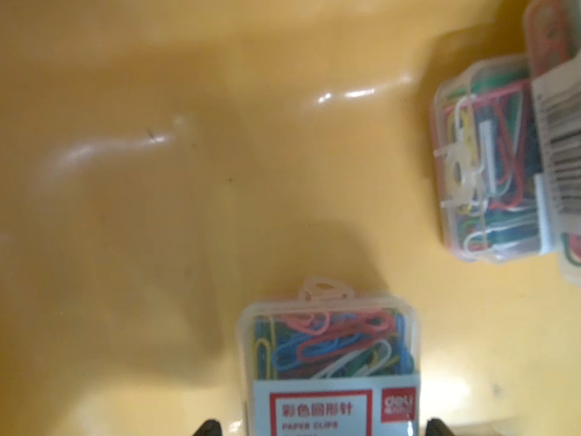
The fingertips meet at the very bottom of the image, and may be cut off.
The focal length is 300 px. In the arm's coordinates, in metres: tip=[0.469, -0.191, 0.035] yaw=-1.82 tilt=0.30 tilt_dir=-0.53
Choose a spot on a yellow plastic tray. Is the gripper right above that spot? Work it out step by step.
Yellow plastic tray: at (82, 170)
Going straight down, the gripper lands at: (322, 431)
Gap right in the image ≈ -0.070 m
Gap up in the image ≈ 0.076 m
Image right, in the arm's axes = (cos(yaw), sin(yaw)) = (cos(-1.82), sin(-1.82)) = (-0.247, -0.969)
Image up, in the arm's axes = (-sin(yaw), cos(yaw)) = (0.969, -0.247)
Move = gap right · image right + gap up · image up = -0.070 · (-0.247, -0.969) + 0.076 · (0.969, -0.247) = (0.091, 0.049) m
New position = tip + move = (0.469, -0.191) + (0.091, 0.049) = (0.560, -0.142) m
Length of the move = √(0.091² + 0.049²) = 0.103 m
Lined up (within 0.02 m)? 0.103 ≥ 0.02, so no
